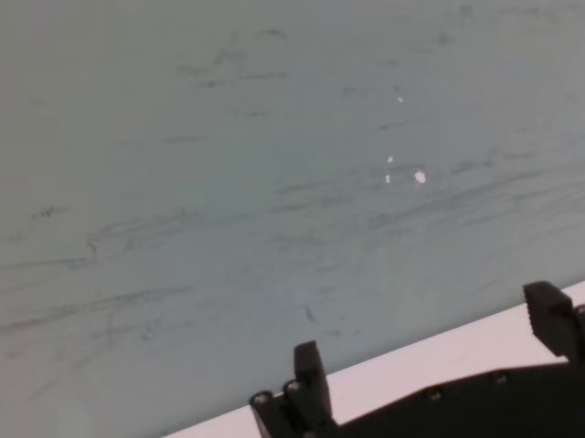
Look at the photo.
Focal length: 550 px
Input: Is the distance from the camera to pixel 234,43 greater than the distance to pixel 380,333? True or false?
Output: false
Input: Is the distance from the camera to pixel 500,236 greater than the distance to the wall at 275,137? True or false?
Output: true
Input: Is the distance from the camera to pixel 53,170 greater than the distance to pixel 244,356? True or false?
Output: false
Input: Now find how far pixel 380,333 is from the wall at 275,137. Use a full sentence.
Output: The segment joining the wall at 275,137 and pixel 380,333 has a length of 16.8 cm.
Input: Tell me how far into the scene pixel 203,276 sits, measured from the camera. Use a full sentence.
Output: Looking through the camera, pixel 203,276 is about 36.3 cm away.
Input: What is the depth value of pixel 164,212? Use a full sentence.
Output: In camera coordinates, pixel 164,212 has a depth of 34.8 cm.
